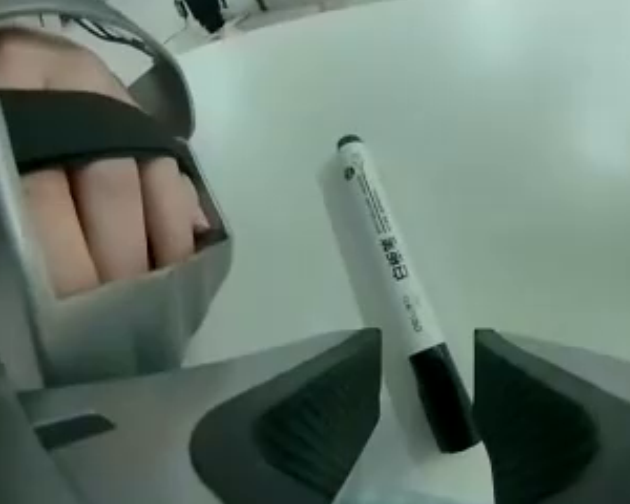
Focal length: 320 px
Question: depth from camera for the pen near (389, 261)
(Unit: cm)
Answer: Its depth is about 13.4 centimetres.

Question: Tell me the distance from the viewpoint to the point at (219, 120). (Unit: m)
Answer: I'd estimate 0.200 metres.

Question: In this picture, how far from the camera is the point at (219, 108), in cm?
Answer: I'd say 20.5 centimetres.

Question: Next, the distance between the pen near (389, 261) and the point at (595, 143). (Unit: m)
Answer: Estimated: 0.138 metres.

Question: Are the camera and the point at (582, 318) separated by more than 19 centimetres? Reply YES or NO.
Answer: NO

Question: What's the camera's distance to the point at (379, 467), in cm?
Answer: Its depth is about 11.7 centimetres.

